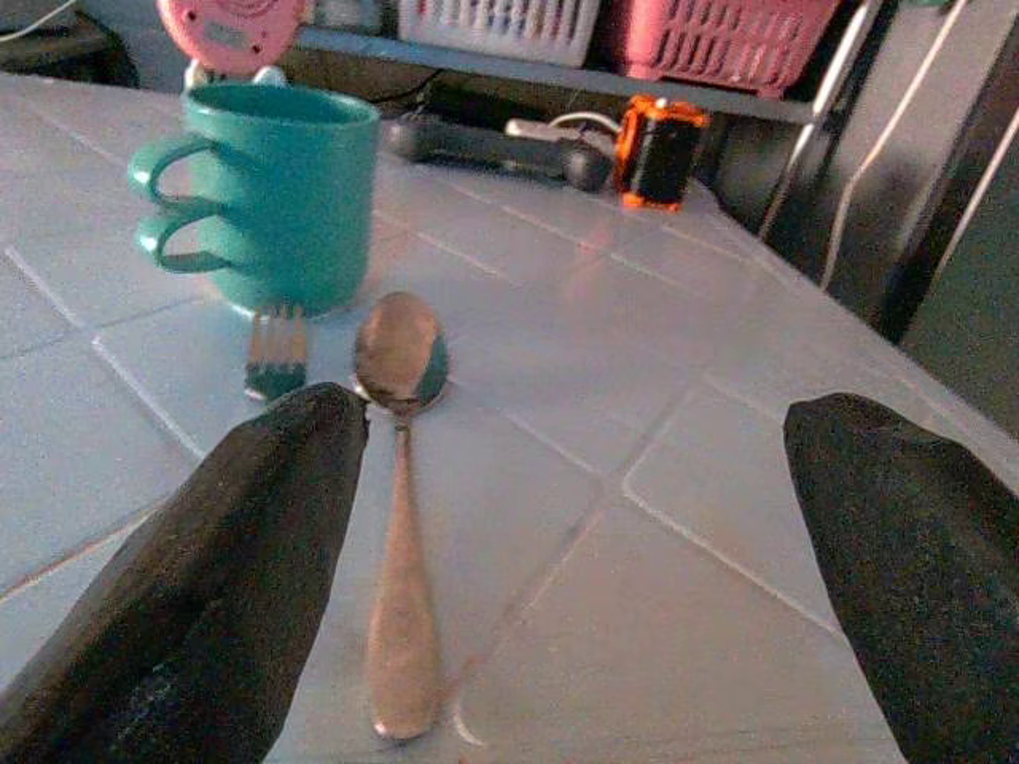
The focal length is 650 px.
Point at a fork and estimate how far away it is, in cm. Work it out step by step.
Position in the image: (277, 354)
Opposite edges: (249, 353), (306, 353)
Size in pixels = 306 − 249 = 57 px
Real size ≈ 2.3 cm
Distance from the camera = focal length × real size ÷ size in pixels = 650 × 2.3 ÷ 57 = 26.2 cm
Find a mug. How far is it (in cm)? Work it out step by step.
Position in the image: (281, 158)
Opposite edges: (136, 188), (369, 205)
Size in pixels = √((369 − 136)² + (205 − 188)²) = 234 px
Real size ≈ 9.2 cm
Distance from the camera = focal length × real size ÷ size in pixels = 650 × 9.2 ÷ 234 = 25.6 cm
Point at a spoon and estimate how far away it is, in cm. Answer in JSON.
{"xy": [402, 358], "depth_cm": 26.2}
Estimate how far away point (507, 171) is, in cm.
61.0
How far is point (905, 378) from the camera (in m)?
0.369
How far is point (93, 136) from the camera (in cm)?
51.9
